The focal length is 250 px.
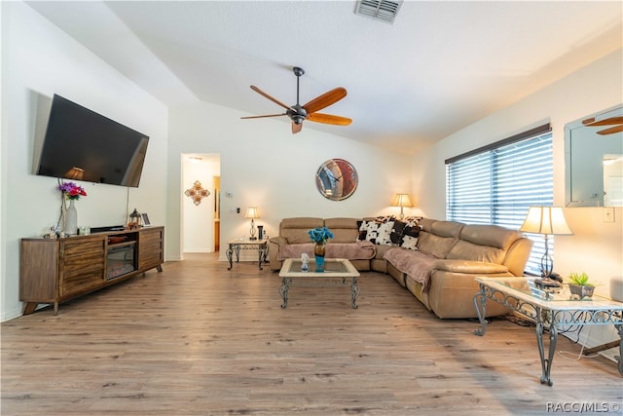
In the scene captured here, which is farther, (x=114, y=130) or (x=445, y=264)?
(x=114, y=130)

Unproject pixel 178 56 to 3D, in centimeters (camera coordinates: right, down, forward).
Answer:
(-188, -213, 354)

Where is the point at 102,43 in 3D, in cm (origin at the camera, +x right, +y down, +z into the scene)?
(-275, -217, 330)

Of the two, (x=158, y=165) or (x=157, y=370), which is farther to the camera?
(x=158, y=165)

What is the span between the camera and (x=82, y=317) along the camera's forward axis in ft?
8.46

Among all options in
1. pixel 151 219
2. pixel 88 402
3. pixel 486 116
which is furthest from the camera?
pixel 151 219

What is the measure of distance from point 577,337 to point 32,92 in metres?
5.78

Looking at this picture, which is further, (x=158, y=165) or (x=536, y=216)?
(x=158, y=165)

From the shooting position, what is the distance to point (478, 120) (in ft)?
11.5

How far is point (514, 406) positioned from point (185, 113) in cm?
639

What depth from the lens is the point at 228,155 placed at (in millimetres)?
5434

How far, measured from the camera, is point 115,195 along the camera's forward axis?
3.95 metres

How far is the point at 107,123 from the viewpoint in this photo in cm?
341

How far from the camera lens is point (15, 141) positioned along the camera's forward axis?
2.54 m

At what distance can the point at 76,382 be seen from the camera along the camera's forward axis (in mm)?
1601

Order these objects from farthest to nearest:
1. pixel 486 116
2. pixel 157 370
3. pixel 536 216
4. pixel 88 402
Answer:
pixel 486 116 → pixel 536 216 → pixel 157 370 → pixel 88 402

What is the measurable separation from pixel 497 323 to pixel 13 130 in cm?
522

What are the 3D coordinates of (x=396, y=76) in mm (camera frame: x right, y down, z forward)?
(936, -1444, 2752)

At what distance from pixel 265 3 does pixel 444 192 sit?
12.8 ft

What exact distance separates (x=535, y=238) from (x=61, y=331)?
15.6 feet

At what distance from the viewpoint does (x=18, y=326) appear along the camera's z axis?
2.34 m

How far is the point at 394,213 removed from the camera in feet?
18.6

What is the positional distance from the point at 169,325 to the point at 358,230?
3.71m
